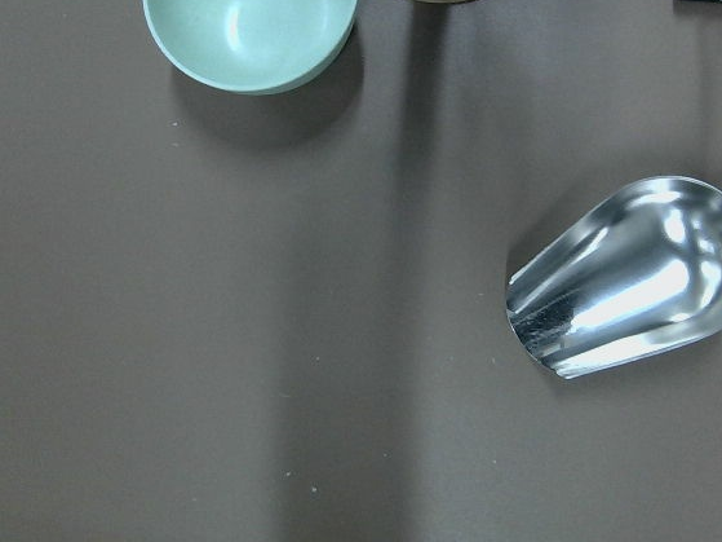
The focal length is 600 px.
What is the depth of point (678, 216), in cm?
36.1
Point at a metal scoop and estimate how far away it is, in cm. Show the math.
Position in the image: (655, 269)
Edge pixels: (649, 179), (698, 340)
Apparent size = sqrt((698 - 649)^2 + (340 - 179)^2) = 168 px
True size ≈ 9.9 cm
Depth = focal length * true size / apparent size = 600 * 9.9 / 168 = 35.4 cm
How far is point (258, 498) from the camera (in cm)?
38.9
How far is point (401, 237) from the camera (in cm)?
39.8
